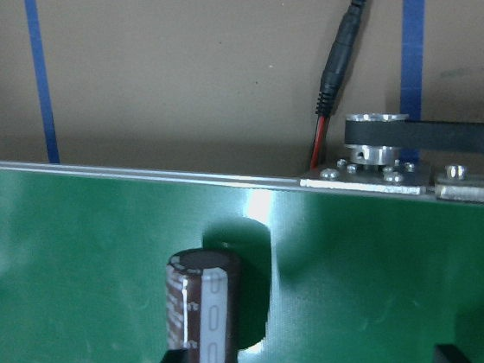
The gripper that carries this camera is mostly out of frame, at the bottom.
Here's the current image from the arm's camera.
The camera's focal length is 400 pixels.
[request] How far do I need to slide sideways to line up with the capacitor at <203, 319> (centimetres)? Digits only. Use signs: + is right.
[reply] -4.2
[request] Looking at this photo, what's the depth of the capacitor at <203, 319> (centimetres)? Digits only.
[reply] 16.0
